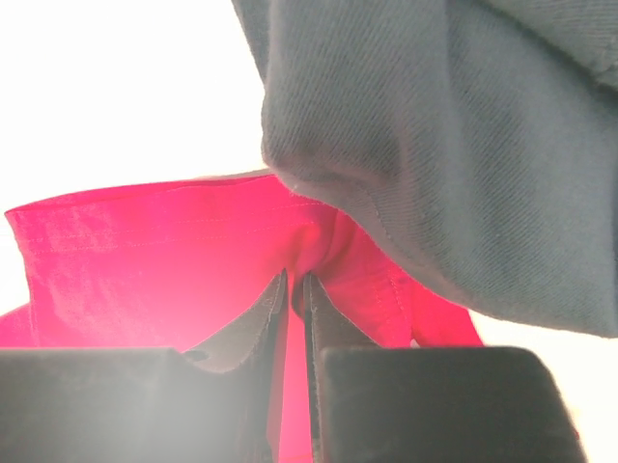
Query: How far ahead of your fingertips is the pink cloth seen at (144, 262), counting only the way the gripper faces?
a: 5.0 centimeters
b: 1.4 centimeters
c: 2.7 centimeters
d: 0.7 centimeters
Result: c
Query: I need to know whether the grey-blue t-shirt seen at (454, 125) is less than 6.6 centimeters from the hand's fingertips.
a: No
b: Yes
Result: a
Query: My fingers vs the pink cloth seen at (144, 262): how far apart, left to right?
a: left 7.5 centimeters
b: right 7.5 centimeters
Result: a
